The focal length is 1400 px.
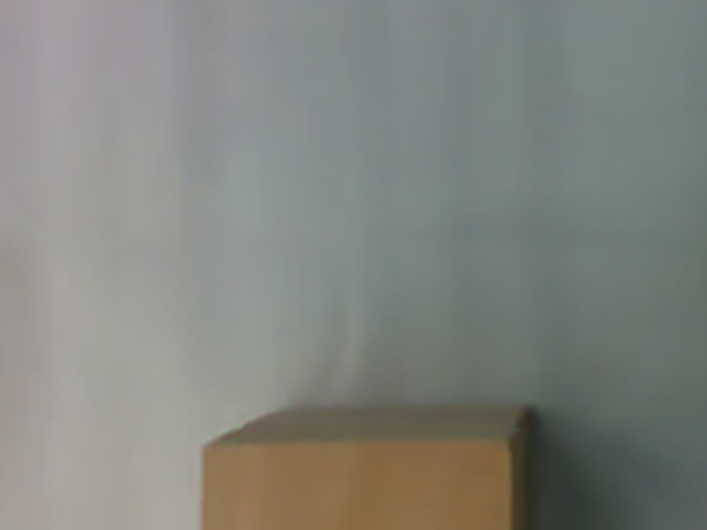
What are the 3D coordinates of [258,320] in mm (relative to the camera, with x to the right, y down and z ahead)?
(-20, 12, 317)

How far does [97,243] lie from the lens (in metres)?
0.32

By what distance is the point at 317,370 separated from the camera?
315 millimetres

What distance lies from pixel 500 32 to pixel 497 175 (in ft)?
0.10

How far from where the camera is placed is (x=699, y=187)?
304mm

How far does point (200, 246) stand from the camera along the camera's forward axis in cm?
31.9

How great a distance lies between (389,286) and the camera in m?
0.31

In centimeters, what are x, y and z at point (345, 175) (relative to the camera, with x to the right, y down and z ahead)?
(-0.2, -2.0, 31.5)

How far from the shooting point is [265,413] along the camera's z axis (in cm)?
31.7

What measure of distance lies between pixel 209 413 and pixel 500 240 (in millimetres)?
74

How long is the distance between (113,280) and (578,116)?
109 millimetres

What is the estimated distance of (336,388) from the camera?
31.5cm

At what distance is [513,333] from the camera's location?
310 millimetres

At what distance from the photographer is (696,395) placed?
30.4 cm

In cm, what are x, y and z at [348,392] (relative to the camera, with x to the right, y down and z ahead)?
(-0.1, 2.8, 31.5)

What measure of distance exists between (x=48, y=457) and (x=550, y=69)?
5.47 inches

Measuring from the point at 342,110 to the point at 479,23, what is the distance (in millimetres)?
36

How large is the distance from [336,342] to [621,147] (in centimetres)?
7.7
